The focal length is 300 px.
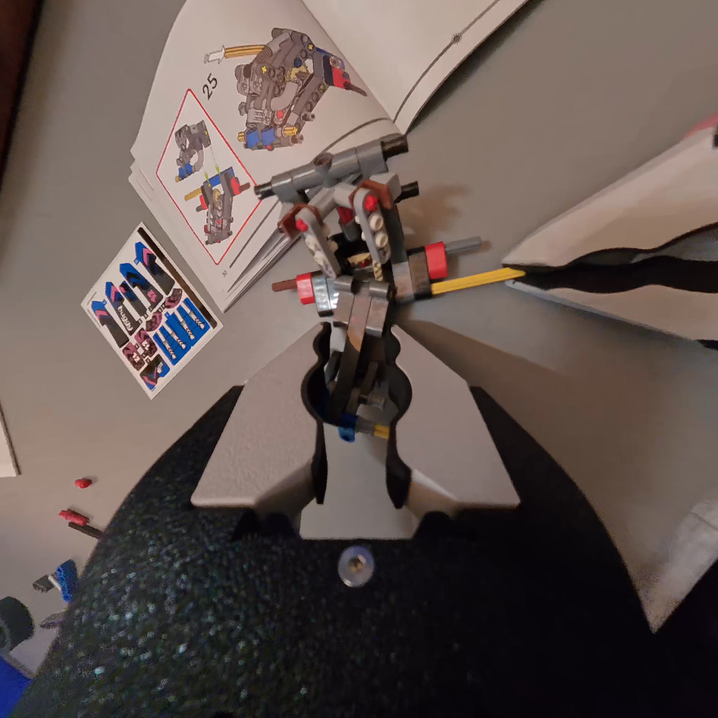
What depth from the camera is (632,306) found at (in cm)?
10.4

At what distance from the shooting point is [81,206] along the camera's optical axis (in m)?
0.20

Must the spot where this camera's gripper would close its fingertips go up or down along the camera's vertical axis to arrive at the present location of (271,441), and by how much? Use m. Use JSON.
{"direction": "down", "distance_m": 0.035}

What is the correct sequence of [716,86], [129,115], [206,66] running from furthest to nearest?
[129,115] > [206,66] > [716,86]

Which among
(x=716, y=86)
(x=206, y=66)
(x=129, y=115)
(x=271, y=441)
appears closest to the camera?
(x=271, y=441)

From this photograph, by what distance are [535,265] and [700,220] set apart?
43mm

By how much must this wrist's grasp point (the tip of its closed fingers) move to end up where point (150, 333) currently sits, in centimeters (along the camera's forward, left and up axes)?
(4.6, 13.8, 0.3)

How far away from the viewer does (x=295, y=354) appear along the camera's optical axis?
110mm

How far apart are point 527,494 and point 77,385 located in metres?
0.29

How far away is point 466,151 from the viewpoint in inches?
5.50

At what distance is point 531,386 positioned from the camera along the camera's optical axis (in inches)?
5.74

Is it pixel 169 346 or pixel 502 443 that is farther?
pixel 169 346

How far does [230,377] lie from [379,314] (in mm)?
110

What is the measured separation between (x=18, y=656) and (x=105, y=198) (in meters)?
0.43

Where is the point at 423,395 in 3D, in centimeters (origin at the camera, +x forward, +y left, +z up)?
(9.2, -2.0, -1.1)

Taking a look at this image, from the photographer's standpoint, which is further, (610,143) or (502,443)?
(610,143)

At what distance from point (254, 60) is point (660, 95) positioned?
17.0cm

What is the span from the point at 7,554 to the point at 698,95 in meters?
0.55

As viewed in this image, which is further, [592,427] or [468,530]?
[592,427]

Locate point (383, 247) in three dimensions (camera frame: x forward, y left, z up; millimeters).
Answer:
(116, -10, 43)

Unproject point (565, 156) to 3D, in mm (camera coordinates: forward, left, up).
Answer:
(130, -89, 87)

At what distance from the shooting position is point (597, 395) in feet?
0.46

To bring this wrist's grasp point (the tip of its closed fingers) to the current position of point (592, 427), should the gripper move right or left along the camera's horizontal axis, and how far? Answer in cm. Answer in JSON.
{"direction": "right", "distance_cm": 11.0}

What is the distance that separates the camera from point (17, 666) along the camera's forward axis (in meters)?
0.29

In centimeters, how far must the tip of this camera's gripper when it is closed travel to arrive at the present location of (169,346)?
13.2

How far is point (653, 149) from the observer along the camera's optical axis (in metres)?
0.12

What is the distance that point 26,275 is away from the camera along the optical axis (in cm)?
22.0
